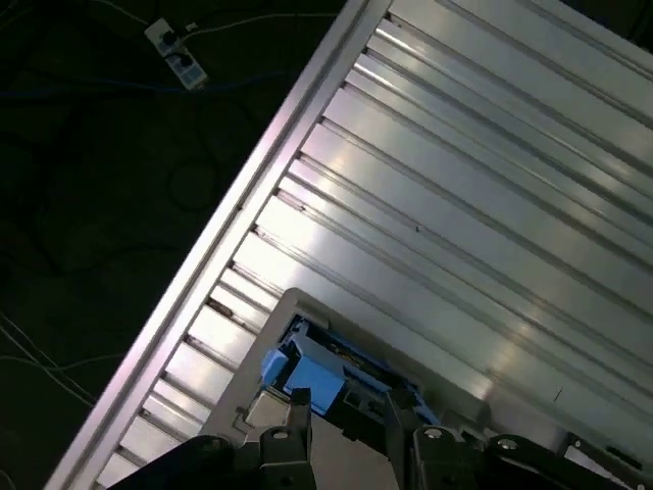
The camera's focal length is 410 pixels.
The disk at x=306, y=372 has a depth from the camera of 21.3 cm.
Relative to the camera, the point at x=427, y=217 sits at a depth of 37.5 cm.
Comparing how far the point at x=560, y=288 and the point at x=149, y=286 are from the camera, the farther is the point at x=149, y=286.
Of the point at x=50, y=204 and the point at x=311, y=213, the more remote from the camera is the point at x=50, y=204.
The image puts the point at x=361, y=60 at a depth of 38.2 cm.
From the look of it, the point at x=243, y=359 is 36.4 cm from the camera.
The disk at x=306, y=372 and the point at x=50, y=204 are 130.7 cm apart.
Taking depth into account, the point at x=149, y=286 and the point at x=311, y=213 are 98.5 cm apart.
